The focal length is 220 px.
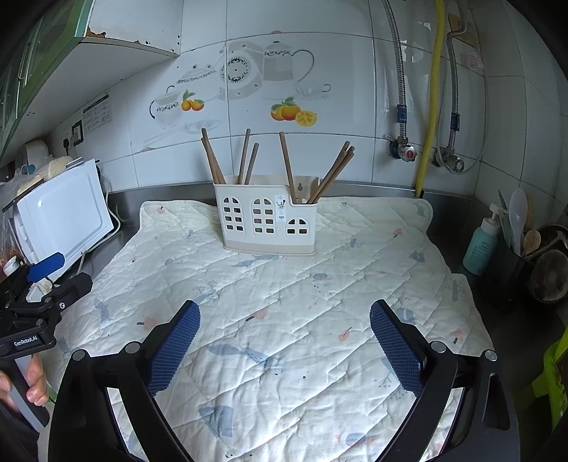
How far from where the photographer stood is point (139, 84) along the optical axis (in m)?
0.380

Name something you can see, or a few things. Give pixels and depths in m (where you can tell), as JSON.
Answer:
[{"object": "teal pump bottle", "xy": [482, 245]}, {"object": "yellow hose", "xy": [431, 95], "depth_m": 0.300}]

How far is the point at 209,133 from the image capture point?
17.96 inches

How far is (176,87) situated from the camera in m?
0.393

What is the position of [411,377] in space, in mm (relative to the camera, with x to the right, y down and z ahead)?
(49, 52, 61)

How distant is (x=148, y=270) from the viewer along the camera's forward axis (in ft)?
1.274

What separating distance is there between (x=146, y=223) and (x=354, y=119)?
0.615 meters

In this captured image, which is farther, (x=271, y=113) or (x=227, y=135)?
(x=227, y=135)

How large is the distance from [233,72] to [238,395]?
581 millimetres

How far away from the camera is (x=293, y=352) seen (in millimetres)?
248

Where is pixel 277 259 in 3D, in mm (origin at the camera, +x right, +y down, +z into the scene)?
(-12, 34, 421)

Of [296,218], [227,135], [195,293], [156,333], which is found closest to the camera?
[156,333]

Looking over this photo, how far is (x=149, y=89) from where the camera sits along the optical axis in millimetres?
392

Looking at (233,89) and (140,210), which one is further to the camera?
(140,210)

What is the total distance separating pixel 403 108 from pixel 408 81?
0.290ft

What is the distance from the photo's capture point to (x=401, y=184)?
462 millimetres

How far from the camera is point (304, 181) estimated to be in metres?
0.411

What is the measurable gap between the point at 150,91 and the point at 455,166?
0.760m
